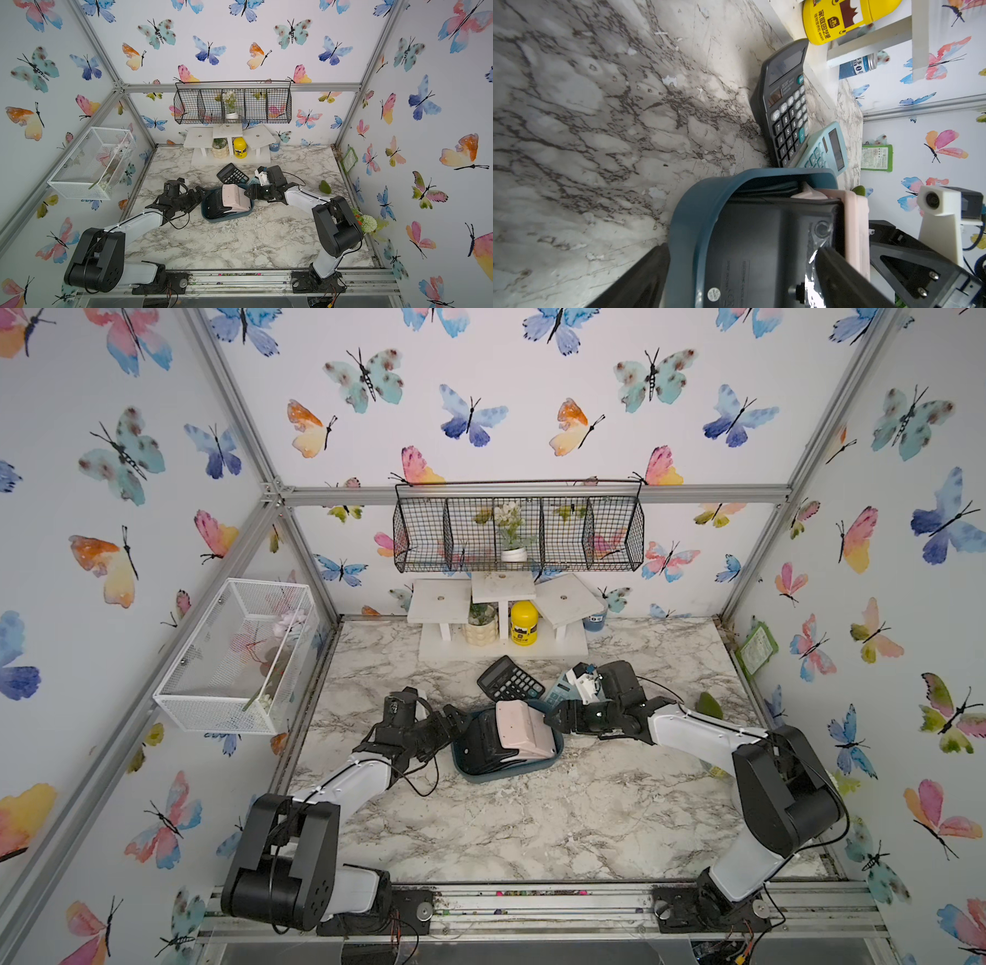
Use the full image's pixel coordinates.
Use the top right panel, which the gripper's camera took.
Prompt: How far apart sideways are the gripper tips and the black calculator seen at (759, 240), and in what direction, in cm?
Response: 1.3 centimetres to the right

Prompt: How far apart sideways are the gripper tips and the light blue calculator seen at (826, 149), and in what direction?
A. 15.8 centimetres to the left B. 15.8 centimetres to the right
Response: B.

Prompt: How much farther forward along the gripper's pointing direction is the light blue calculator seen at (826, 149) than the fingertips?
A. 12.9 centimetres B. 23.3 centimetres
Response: B.

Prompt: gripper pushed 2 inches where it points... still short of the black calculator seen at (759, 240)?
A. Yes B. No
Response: B.

